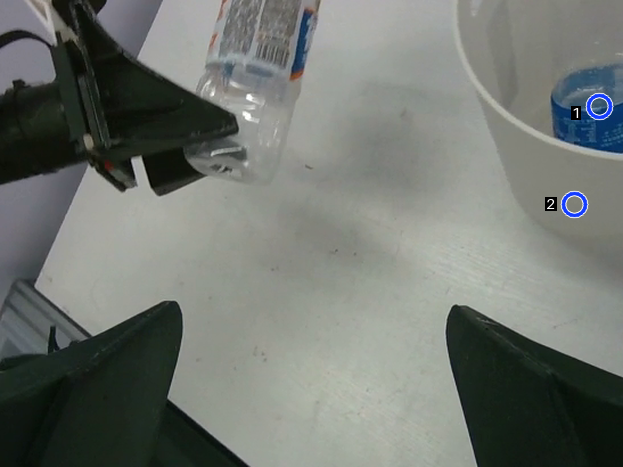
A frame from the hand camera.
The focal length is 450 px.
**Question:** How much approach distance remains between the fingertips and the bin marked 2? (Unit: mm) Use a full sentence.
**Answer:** In the pointing direction, the distance still to close between the jaws and the bin marked 2 is 140 mm.

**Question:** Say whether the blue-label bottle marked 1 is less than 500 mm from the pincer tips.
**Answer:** Yes.

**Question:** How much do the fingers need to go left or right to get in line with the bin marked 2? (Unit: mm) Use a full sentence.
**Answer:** The lateral shift required before the jaws line up with the bin marked 2 is 174 mm to the right.

